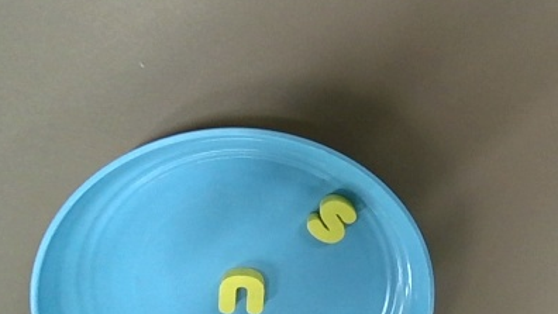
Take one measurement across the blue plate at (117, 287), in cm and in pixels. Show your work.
Real size ~ 19.5 cm
Edge pixels: (30, 294), (433, 294)
Size in the image = 433 - 30 = 403 px
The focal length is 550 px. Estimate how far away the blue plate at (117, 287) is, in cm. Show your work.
Distance from the camera = focal length * real size / size in the image = 550 * 19.5 / 403 = 26.6 cm
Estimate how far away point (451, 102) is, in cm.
27.6
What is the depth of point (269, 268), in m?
0.287
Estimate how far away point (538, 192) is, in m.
0.300
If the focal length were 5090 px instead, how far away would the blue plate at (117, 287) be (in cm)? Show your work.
Distance from the camera = focal length * real size / size in the image = 5090 * 19.5 / 403 = 246.3 cm
